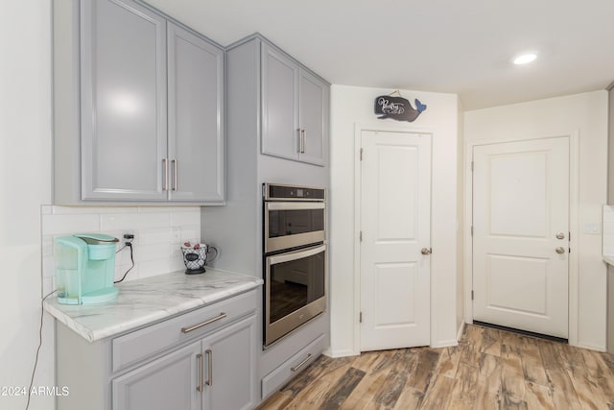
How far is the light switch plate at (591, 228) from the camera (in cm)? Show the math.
Edge pixels: (582, 228), (601, 228)
Real size ≈ 17.7 cm
Size in the image = 601 - 582 = 19 px
Focal length ≈ 300 px
Depth = focal length × real size / size in the image = 300 × 17.7 / 19 = 279.5 cm
